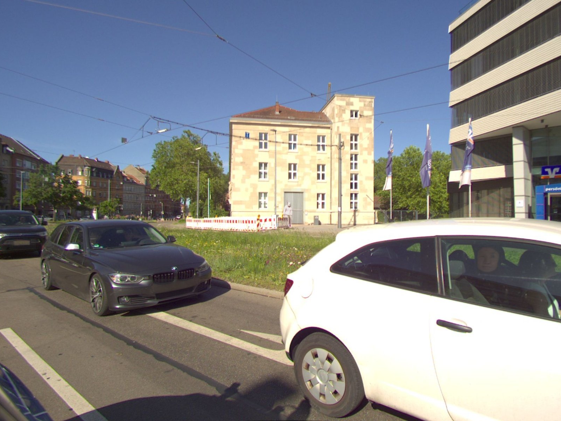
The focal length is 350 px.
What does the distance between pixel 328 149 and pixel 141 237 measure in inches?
1488

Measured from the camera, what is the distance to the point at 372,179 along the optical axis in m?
42.5

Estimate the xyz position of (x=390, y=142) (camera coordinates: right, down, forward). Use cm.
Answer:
(770, -463, 2422)

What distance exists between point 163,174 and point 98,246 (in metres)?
58.0

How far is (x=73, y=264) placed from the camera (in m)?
6.00

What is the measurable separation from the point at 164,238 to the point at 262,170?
35.6m

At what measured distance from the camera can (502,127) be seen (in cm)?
2813

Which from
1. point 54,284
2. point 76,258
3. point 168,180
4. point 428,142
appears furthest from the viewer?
point 168,180

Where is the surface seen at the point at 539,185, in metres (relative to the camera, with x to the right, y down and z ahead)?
(19.87, -1.88, 26.36)

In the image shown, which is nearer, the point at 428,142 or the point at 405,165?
the point at 428,142

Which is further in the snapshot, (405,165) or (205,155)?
(405,165)

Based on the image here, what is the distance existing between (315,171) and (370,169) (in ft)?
21.9

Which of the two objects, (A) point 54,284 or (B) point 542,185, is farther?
(B) point 542,185

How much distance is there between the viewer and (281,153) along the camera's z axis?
1670 inches

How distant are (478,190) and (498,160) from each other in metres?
4.04

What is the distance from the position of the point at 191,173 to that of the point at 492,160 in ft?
183

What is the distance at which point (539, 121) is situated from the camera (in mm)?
26315

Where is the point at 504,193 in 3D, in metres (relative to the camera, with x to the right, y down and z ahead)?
(20.56, -1.53, 31.69)

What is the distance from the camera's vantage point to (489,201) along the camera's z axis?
108ft

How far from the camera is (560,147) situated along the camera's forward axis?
1087 inches

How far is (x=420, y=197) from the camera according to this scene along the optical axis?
222 ft

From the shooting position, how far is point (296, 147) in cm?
4289

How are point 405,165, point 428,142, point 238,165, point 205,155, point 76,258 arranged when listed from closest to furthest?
point 76,258, point 428,142, point 238,165, point 205,155, point 405,165
